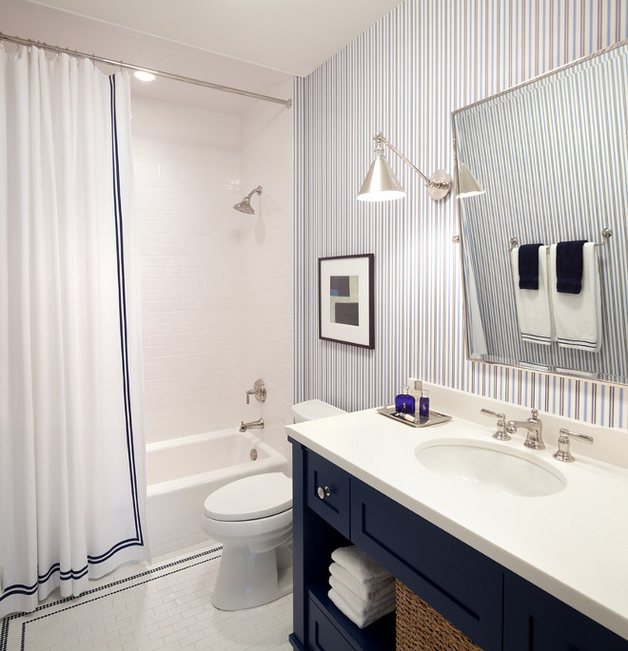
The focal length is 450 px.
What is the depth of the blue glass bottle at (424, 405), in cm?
152.7
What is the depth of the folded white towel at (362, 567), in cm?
140.7
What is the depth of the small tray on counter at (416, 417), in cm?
151.9
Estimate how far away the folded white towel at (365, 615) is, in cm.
137.4
